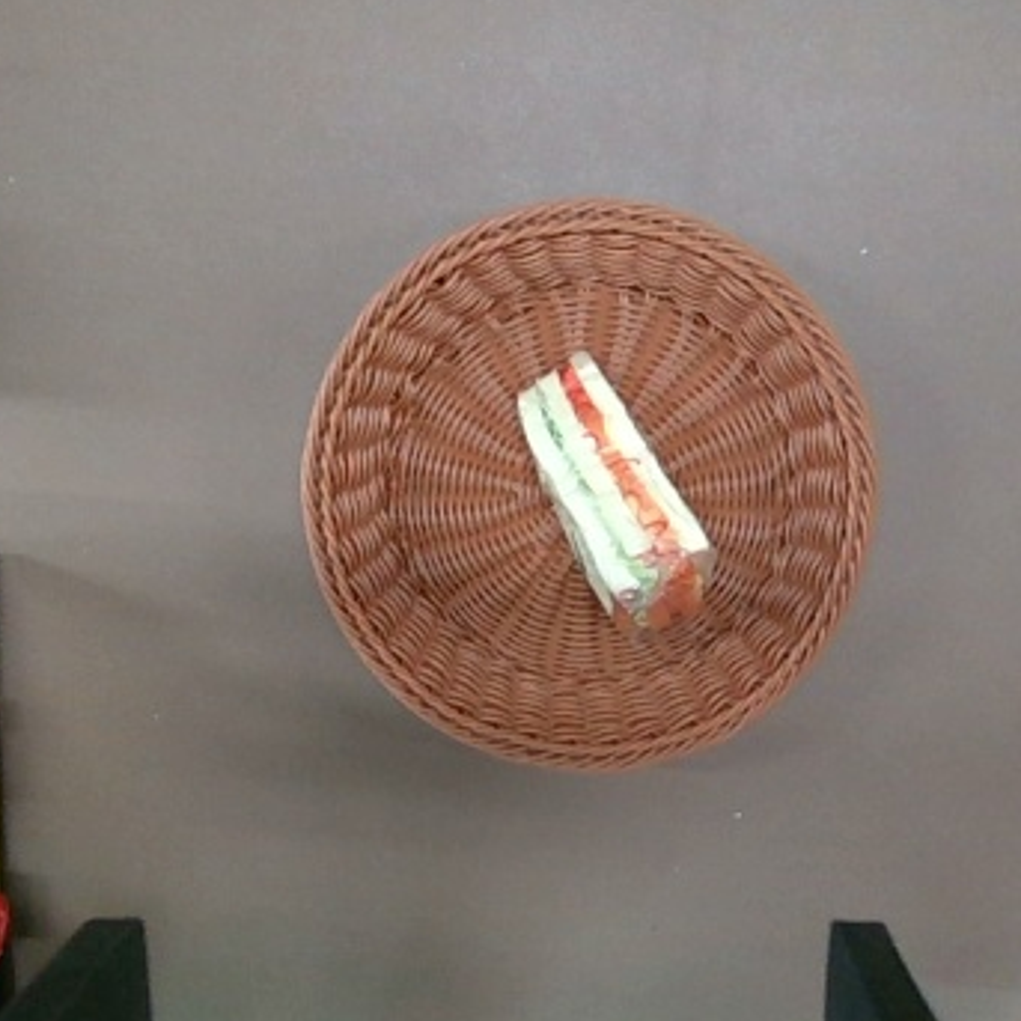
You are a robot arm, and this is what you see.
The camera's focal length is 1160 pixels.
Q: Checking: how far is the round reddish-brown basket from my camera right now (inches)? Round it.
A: 25in
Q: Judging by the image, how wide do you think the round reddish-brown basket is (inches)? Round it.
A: 11in
